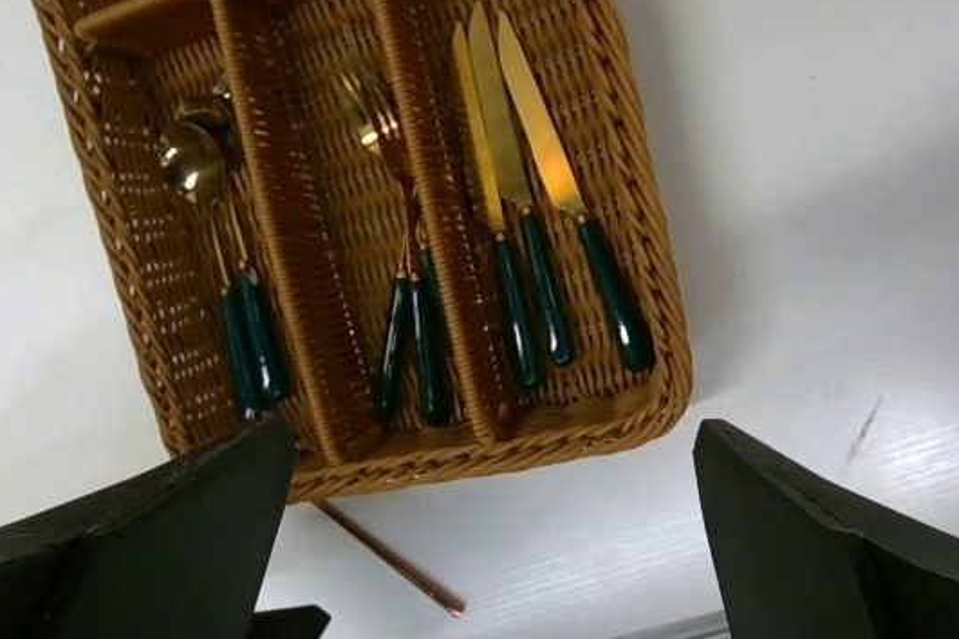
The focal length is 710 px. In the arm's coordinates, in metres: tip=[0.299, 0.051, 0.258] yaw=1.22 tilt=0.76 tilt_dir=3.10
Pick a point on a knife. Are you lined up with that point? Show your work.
Knife: pixel (623, 318)
Going straight down, the gripper lands at: (631, 318)
Gap right in the picture ≈ -0.003 m
Gap up in the picture ≈ 0.000 m
Picture right, in the arm's axes = (cos(yaw), sin(yaw)) = (cos(1.22), sin(1.22)) = (0.344, 0.939)
Picture up, in the arm's axes = (-sin(yaw), cos(yaw)) = (-0.939, 0.344)
Move = gap right × picture right + gap up × picture up = -0.003 × (0.344, 0.939) + 0.000 × (-0.939, 0.344) = (-0.001, -0.003) m
Goal = tip + move = (0.299, 0.051) + (-0.001, -0.003) = (0.298, 0.048) m
Length of the move = √((-0.001)² + (-0.003)²) = 0.003 m
Lined up (within 0.02 m)? 0.003 < 0.02, so yes
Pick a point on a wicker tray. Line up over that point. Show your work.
Wicker tray: pixel (154, 6)
Going straight down, the gripper lands at: (631, 318)
Gap right in the picture ≈ -0.239 m
Gap up in the picture ≈ 0.158 m
Picture right, in the arm's axes = (cos(yaw), sin(yaw)) = (cos(1.22), sin(1.22)) = (0.344, 0.939)
Picture up, in the arm's axes = (-sin(yaw), cos(yaw)) = (-0.939, 0.344)
Move = gap right × picture right + gap up × picture up = -0.239 × (0.344, 0.939) + 0.158 × (-0.939, 0.344) = (-0.231, -0.170) m
Goal = tip + move = (0.299, 0.051) + (-0.231, -0.170) = (0.068, -0.119) m
Length of the move = √((-0.231)² + (-0.170)²) = 0.287 m
Lined up before the move (within 0.02 m)? 0.287 ≥ 0.02, so no
